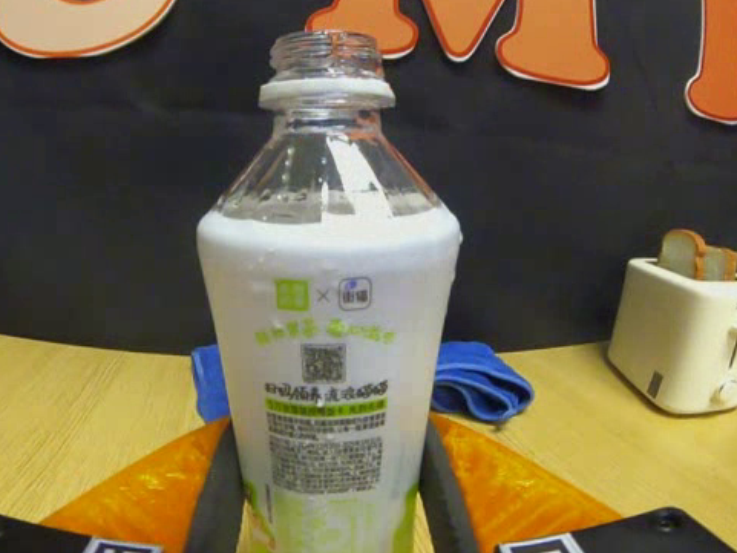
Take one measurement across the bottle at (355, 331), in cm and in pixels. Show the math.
True size: about 4.7 cm
Endpoints: (212, 311), (438, 344)
Apparent size = sqrt((438 - 212)^2 + (344 - 311)^2) = 228 px
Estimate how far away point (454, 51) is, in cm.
45.1
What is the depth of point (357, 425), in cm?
9.2
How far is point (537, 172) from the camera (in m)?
0.492
